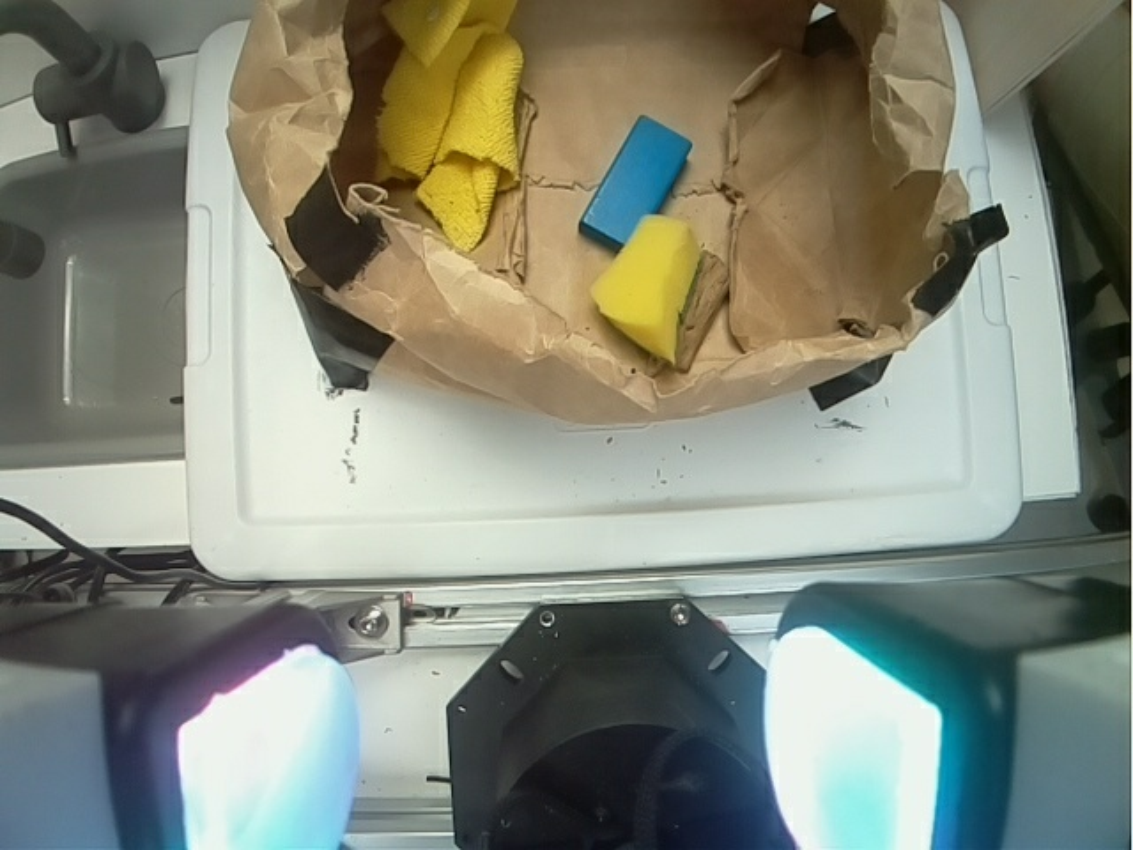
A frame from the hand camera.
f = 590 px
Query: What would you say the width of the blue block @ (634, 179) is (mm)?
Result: 30 mm
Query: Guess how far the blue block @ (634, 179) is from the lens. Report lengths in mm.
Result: 271 mm
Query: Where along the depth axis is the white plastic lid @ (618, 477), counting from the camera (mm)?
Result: 279 mm
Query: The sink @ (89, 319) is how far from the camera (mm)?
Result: 327 mm
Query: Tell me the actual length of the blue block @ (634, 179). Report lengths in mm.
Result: 64 mm
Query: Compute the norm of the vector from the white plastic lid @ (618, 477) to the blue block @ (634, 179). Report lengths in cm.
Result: 14.0 cm
